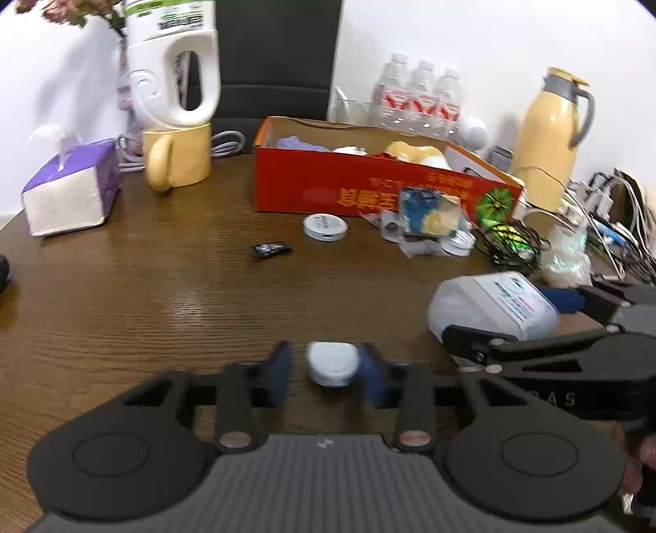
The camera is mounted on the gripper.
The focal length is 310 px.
**which is nearer, the small white case or the small black wrapper**
the small white case

**Could you check which is nearer to the camera, the white detergent bottle or the purple tissue box at (69, 192)?**
the purple tissue box

**How wide do my fingers need to spread to hold the round white tin? Write numbers in words.**
four centimetres

**Which is further into the scene, the yellow mug or the yellow thermos?**
the yellow thermos

**From this vantage point, how far off is the red cardboard box at (328, 184)? Write numbers in words.**
twenty-nine centimetres

**Estimate how far from the lens the round white tin is. Write numbers in words.**
twenty-eight centimetres

